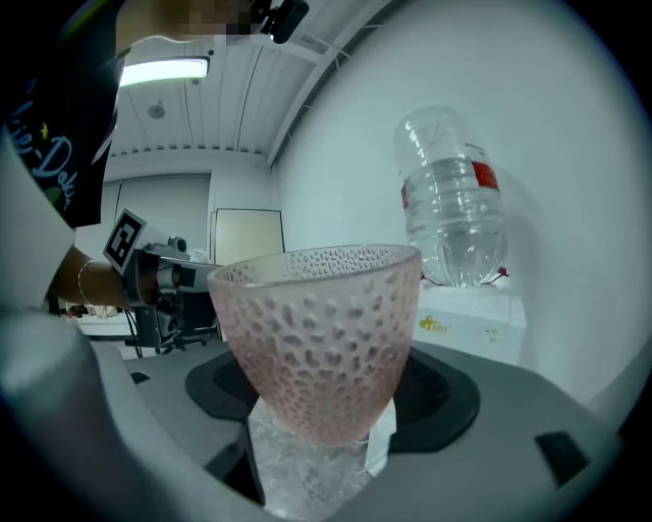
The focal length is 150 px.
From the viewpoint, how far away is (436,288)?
29.5cm

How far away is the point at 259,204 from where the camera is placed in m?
2.419

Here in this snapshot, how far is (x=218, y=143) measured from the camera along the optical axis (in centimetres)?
200.7

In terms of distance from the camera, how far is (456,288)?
0.260 meters

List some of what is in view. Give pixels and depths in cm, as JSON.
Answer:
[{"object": "cup", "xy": [320, 343], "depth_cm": 4.4}]

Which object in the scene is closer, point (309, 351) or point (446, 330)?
point (309, 351)

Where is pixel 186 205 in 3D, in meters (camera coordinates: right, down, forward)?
(-2.378, -0.937, 2.003)

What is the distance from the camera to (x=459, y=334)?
0.636 feet

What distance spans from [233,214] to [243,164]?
1.220 meters

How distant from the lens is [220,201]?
213.8cm

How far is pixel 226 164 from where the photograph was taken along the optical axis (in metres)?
2.232

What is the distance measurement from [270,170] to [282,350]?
3.295 m

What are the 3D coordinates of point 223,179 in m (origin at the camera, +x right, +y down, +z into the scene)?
(-1.781, -1.393, 2.193)

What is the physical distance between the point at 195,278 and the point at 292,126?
269.2 cm

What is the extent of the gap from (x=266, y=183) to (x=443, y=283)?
3022 mm

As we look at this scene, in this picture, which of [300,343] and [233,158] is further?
[233,158]

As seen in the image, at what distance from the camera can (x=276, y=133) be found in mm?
2081

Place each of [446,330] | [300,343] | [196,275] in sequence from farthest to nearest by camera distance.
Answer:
1. [446,330]
2. [196,275]
3. [300,343]
